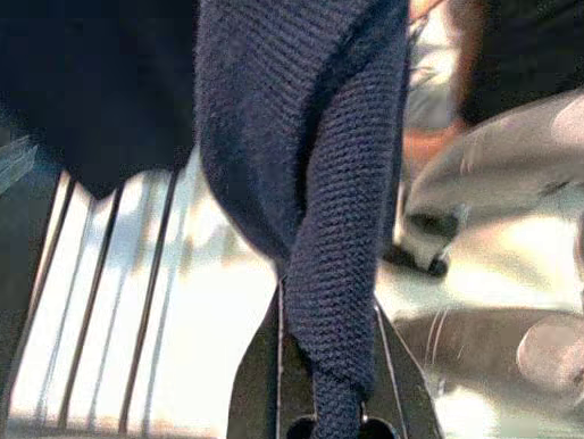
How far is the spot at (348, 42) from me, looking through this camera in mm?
63 millimeters or so.
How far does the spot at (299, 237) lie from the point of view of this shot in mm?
Depth: 72 millimeters.
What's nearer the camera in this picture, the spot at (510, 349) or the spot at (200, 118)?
The spot at (200, 118), I think.
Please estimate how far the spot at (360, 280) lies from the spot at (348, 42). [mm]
I get 33 millimeters.
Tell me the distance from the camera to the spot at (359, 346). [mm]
That's 69 millimeters.
